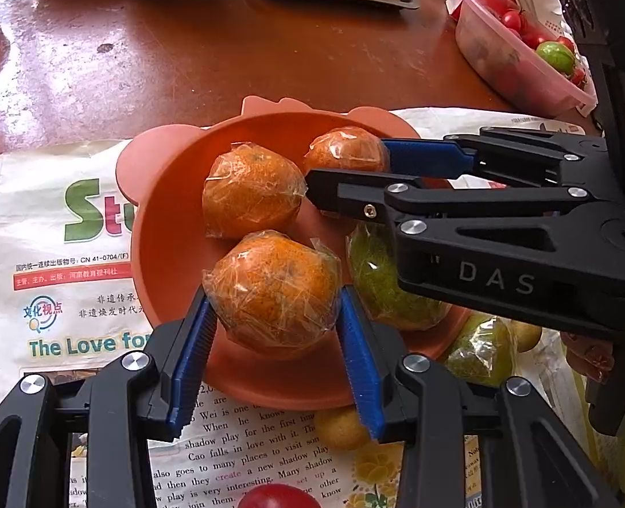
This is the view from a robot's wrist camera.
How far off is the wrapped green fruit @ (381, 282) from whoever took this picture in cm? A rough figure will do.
14
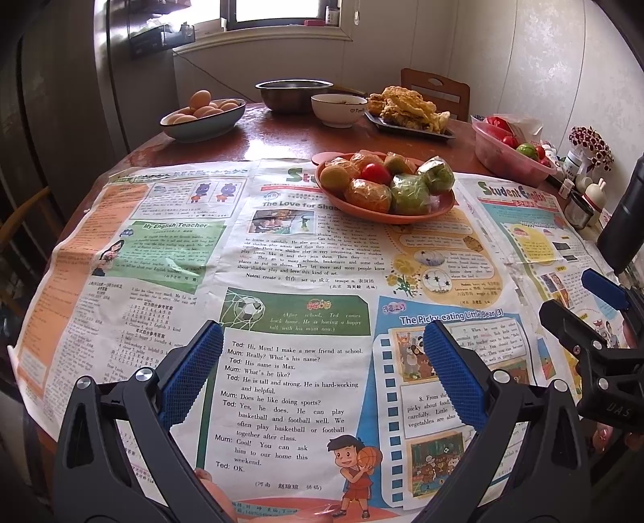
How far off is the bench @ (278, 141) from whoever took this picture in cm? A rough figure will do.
39
